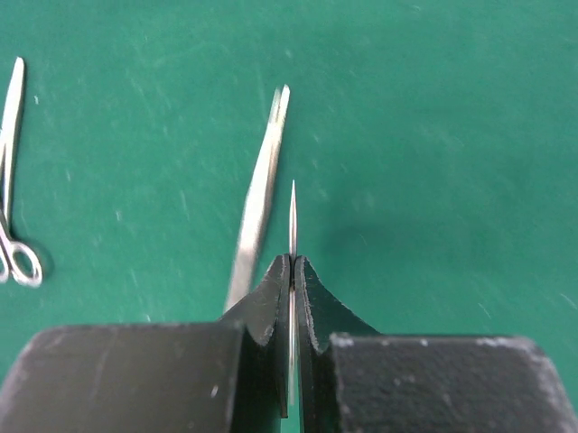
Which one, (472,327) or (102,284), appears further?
(102,284)

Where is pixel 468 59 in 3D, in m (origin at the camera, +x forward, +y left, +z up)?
(0.134, -0.066, 0.062)

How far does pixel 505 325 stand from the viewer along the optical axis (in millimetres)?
165

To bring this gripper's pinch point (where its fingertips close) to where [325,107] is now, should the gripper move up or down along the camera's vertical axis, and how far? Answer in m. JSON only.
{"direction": "up", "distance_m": 0.067}

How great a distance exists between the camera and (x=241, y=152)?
169 mm

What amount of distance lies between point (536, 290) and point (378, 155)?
0.303ft

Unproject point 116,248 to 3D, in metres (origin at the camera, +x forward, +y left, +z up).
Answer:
(0.207, 0.105, -0.015)

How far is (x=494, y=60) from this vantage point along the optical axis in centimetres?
13.2

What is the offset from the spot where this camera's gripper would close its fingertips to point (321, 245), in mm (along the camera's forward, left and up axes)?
(25, -14, 6)

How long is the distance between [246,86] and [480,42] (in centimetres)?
9.5

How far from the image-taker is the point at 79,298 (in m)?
0.228

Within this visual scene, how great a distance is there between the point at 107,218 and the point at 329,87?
0.470 feet

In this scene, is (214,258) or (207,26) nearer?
(207,26)

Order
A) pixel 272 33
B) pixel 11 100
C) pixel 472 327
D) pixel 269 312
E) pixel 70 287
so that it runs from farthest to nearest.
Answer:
pixel 70 287
pixel 11 100
pixel 472 327
pixel 272 33
pixel 269 312

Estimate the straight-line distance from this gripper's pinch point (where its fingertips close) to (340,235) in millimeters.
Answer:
33

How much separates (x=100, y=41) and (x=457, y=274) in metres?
0.201

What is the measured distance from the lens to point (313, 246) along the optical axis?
6.92 inches

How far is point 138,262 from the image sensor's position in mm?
206

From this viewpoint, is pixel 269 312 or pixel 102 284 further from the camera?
pixel 102 284

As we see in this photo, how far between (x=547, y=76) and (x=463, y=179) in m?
0.047

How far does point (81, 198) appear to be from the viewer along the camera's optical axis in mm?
201

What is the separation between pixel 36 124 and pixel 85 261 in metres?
0.082

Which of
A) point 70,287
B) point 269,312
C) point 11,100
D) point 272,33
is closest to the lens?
point 269,312

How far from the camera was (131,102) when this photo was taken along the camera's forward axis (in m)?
0.174

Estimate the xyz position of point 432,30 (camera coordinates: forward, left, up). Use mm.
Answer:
(134, -52, 73)

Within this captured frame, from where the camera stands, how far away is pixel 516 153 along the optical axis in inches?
5.54

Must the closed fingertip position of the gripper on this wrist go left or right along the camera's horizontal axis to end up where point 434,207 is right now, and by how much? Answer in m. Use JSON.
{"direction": "right", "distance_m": 0.062}
